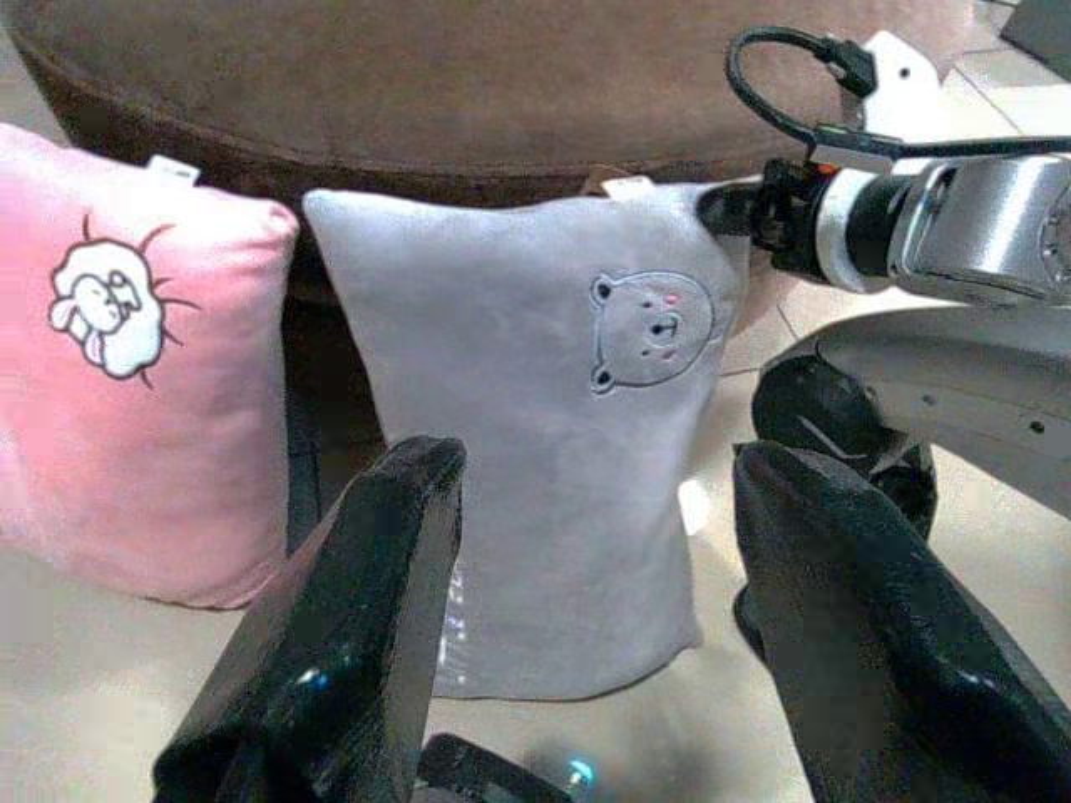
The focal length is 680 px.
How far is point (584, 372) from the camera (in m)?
0.405
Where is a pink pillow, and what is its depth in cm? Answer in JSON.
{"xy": [143, 280], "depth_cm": 40.3}
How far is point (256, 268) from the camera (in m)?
0.419
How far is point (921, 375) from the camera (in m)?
0.343
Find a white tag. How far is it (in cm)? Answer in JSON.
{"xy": [630, 188], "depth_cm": 40.8}
